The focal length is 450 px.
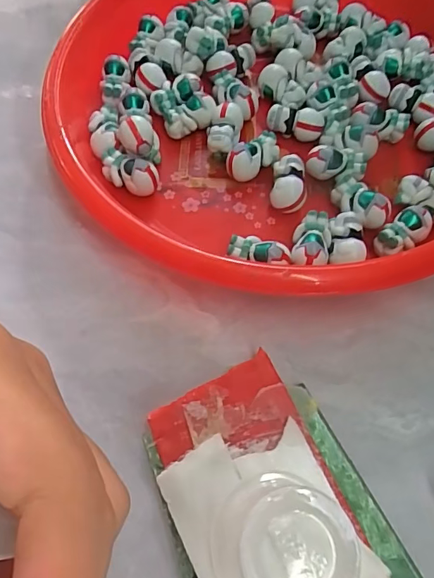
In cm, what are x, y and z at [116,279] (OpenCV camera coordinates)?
(-3.9, -0.4, 17.2)

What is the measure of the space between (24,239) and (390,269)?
139mm

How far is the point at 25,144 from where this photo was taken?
19.6 centimetres

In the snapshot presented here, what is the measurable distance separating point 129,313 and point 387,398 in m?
0.097

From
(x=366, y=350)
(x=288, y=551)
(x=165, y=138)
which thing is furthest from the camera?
(x=165, y=138)

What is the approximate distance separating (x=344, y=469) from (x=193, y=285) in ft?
0.270

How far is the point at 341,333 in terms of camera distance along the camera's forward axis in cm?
16.6

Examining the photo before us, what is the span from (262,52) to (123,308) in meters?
0.151

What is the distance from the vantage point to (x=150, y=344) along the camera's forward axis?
162 millimetres

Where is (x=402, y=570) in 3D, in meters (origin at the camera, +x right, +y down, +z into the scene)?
(0.054, 0.083, 0.131)

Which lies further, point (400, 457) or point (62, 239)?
point (62, 239)

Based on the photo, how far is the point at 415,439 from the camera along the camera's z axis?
0.150 metres

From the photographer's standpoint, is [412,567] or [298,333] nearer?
[412,567]

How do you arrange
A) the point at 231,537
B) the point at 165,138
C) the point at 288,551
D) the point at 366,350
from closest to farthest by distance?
the point at 288,551 → the point at 231,537 → the point at 366,350 → the point at 165,138

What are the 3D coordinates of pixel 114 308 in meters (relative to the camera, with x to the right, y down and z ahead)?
(-0.038, 0.007, 0.167)

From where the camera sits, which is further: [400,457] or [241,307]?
[241,307]

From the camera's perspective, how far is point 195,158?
197 mm

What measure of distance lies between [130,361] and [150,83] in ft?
0.411

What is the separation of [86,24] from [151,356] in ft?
0.490

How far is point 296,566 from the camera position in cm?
9.9

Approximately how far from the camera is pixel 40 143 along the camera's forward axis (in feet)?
0.639

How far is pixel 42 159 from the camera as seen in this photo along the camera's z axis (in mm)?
194

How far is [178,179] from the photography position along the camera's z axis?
0.628ft
